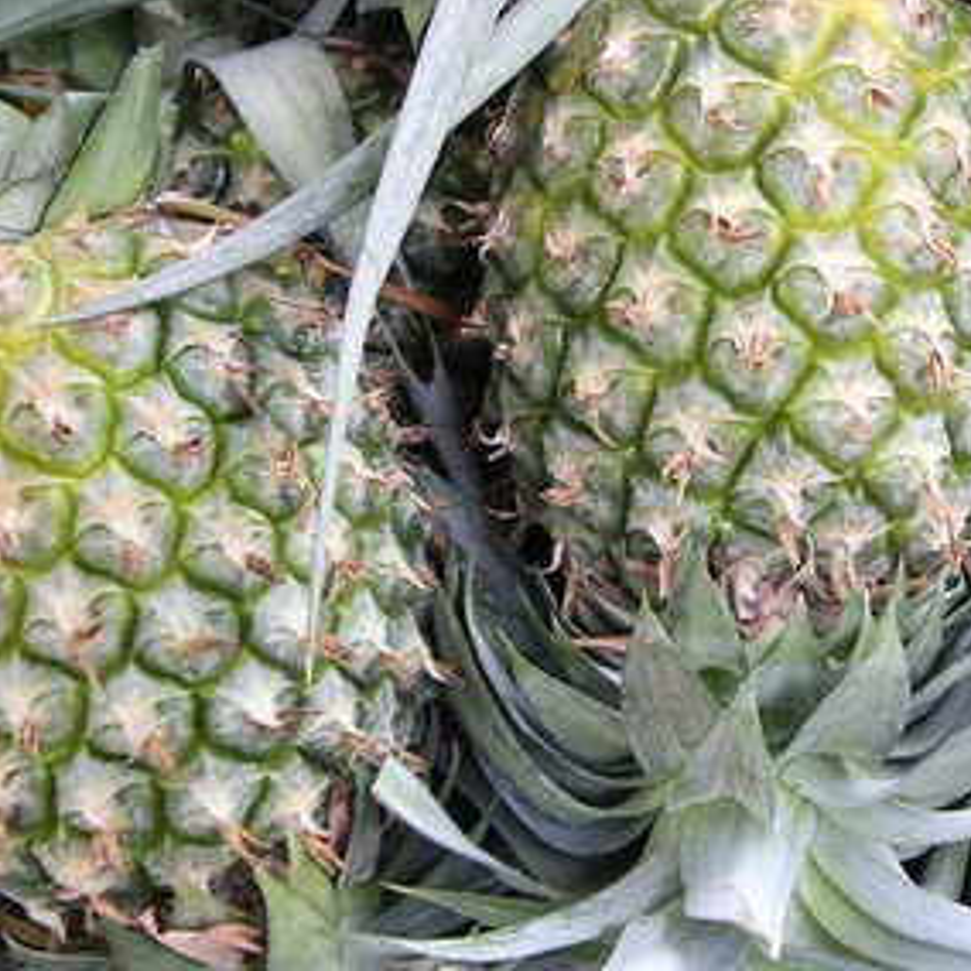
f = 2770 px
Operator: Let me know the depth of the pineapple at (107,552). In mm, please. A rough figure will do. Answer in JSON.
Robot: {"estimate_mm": 556}
